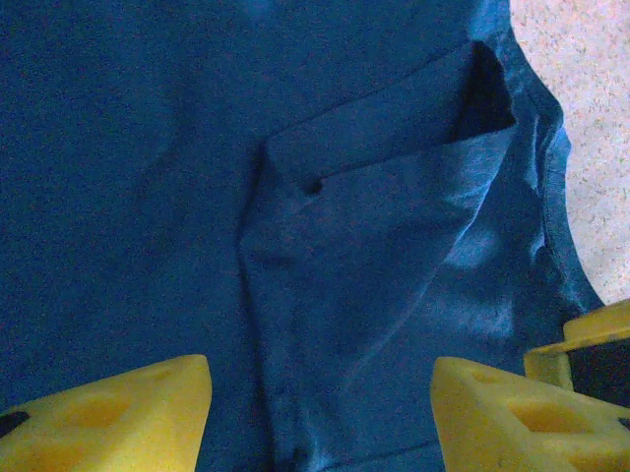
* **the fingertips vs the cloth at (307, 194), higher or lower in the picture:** Lower.
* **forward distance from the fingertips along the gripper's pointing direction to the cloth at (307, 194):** 0.090 metres.
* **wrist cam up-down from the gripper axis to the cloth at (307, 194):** Up 0.013 metres.
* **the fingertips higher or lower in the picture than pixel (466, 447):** Higher.
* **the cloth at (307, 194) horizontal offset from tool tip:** Left 0.006 metres.
